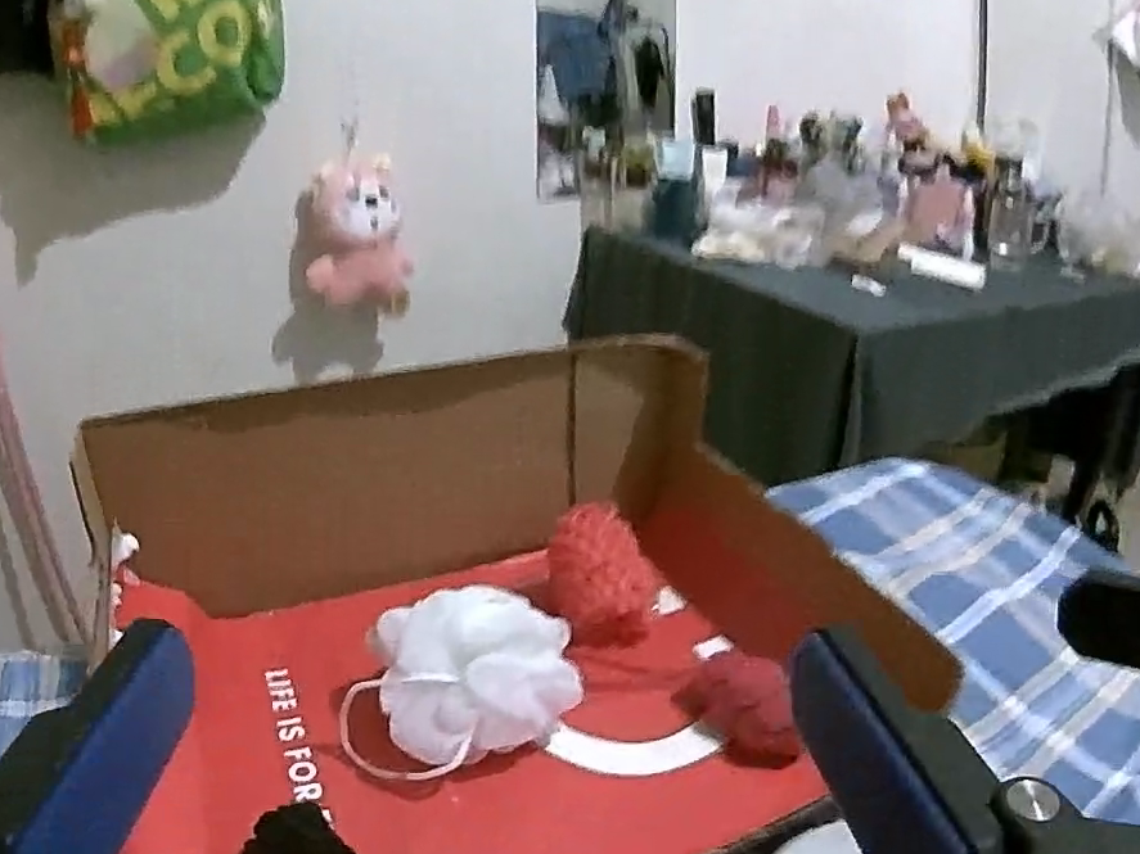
**Question:** Determine whether the red yarn ball at pixel (604, 586) is wider than 11 cm. Answer yes or no.
**Answer:** no

**Question:** With the gripper opened to 20 cm, will the pink plush at pixel (354, 220) fit between the fingers? Answer yes or no.
**Answer:** yes

**Question:** depth check: the box at pixel (354, 487) vs the pink plush at pixel (354, 220), which is farther
**Answer:** the pink plush

**Question:** What's the end-to-end length of the pink plush at pixel (354, 220)?
**Answer:** ~23.7 cm

**Question:** Please compute the straight-line distance between the pink plush at pixel (354, 220) and the box at pixel (354, 487).
**Answer:** ~81.4 cm

